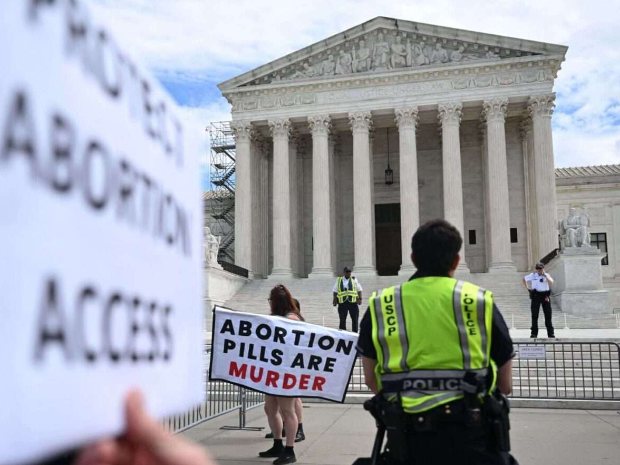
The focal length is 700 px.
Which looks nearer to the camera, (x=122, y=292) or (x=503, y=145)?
(x=122, y=292)

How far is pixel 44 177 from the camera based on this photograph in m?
1.18

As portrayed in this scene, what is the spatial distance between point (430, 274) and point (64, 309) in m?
2.52

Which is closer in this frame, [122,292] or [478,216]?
[122,292]

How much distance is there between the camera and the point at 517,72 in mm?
34813

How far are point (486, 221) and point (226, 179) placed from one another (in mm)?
17667

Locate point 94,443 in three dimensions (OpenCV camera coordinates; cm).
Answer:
(-39, 38, 125)

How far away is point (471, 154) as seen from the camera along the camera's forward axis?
39.9m

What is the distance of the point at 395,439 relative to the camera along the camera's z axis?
3290mm

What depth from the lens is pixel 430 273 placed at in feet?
11.5

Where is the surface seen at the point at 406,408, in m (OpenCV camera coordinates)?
(0.44, 0.81, 3.27)

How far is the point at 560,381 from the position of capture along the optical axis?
45.9 feet

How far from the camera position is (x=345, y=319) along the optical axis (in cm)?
1965

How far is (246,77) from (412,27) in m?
8.94

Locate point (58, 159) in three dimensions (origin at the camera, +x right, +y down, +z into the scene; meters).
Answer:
(-0.45, -0.13, 1.23)

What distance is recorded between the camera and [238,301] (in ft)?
106

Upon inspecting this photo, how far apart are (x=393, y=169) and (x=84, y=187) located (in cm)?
3988

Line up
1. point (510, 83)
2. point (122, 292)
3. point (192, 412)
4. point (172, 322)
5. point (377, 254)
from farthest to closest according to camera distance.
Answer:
point (377, 254)
point (510, 83)
point (192, 412)
point (172, 322)
point (122, 292)

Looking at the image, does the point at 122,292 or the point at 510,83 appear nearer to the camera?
the point at 122,292

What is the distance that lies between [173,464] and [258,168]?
3831cm

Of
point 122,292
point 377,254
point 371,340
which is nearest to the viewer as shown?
point 122,292

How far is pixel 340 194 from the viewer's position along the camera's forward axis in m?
40.9

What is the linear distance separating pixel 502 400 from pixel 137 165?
7.67 feet
